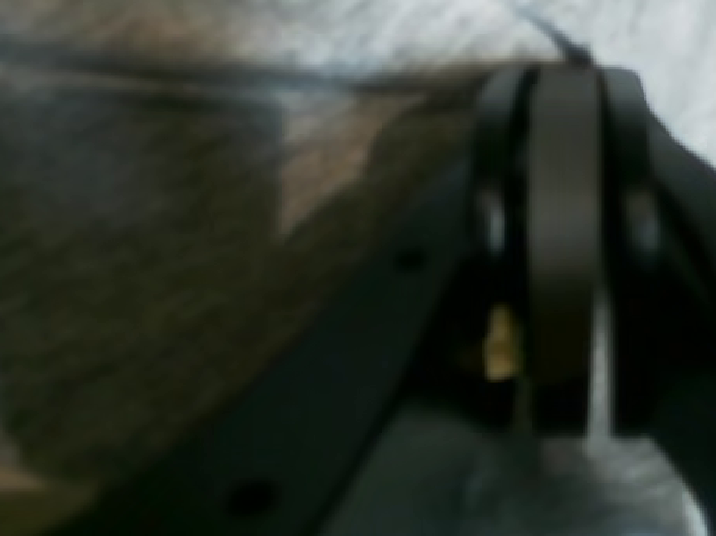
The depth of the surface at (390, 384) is 71 mm.
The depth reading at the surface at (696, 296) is 78 mm.
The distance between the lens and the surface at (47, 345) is 144 mm.
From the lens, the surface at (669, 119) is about 150 mm away.
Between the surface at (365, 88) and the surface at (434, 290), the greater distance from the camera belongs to the surface at (365, 88).
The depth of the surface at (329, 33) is 125 mm.
